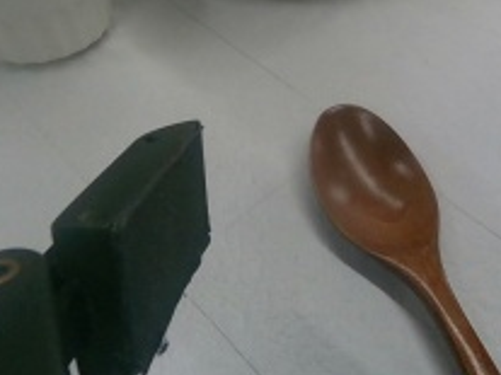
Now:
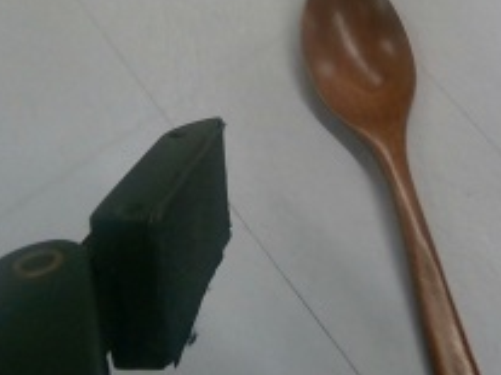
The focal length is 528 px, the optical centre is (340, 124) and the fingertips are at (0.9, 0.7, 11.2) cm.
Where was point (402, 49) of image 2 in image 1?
[417, 171]
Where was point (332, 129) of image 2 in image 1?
[358, 267]
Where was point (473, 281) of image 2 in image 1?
out of view
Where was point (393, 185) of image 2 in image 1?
[437, 313]
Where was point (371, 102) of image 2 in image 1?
[396, 232]
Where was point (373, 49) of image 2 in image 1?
[388, 173]
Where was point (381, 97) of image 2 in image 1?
[405, 226]
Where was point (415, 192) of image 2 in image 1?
[466, 322]
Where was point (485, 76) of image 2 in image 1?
out of view
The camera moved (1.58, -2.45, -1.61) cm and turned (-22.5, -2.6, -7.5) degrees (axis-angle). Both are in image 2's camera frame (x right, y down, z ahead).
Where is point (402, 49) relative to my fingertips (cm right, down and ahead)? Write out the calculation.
In image 1: (417, 171)
Lens distortion: small
Without the rotation = (417, 171) rotated by (22.5, 2.6, 7.5) degrees = (452, -29)
Shift in y = -29 - 49 = -78 px
Pixels from centre = -29 - 124 = -153 px
Depth = (focal length * move down - pixels from centre * move ahead) / shift = (528 * (-2.45) - (-153) * (-1.61)) / (-78) = (-1293.6 - 246.33) / (-78) = -1539.93 / (-78) = 19.7 cm
Right of the camera = (x - centre x) * depth / focal length = (402 - 340) * 19.7 / 528 = 2.3 cm
Down from the camera = (y - centre y) * depth / focal length = (49 - 124) * 19.7 / 528 = -2.8 cm
Offset = (right, down, depth) - fingertips = (2.3, -2.8, 19.7) - (0.9, 0.7, 11.2) = (1.4, -3.5, 8.5) cm
Between the fingers? no
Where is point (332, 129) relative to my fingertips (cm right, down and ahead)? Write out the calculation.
In image 1: (358, 267)
Lens distortion: small
Without the rotation = (358, 267) rotated by (22.5, 2.6, 7.5) degrees = (377, 59)
Shift in y = 59 - 129 = -70 px
Pixels from centre = 59 - 124 = -65 px
Depth = (focal length * move down - pixels from centre * move ahead) / shift = (528 * (-2.45) - (-65) * (-1.61)) / (-70) = (-1293.6 - 104.65) / (-70) = -1398.25 / (-70) = 20.0 cm
Right of the camera = (x - centre x) * depth / focal length = (332 - 340) * 20.0 / 528 = -0.3 cm
Down from the camera = (y - centre y) * depth / focal length = (129 - 124) * 20.0 / 528 = 0.2 cm
Offset = (right, down, depth) - fingertips = (-0.3, 0.2, 20.0) - (0.9, 0.7, 11.2) = (-1.2, -0.5, 8.8) cm
Between the fingers? no
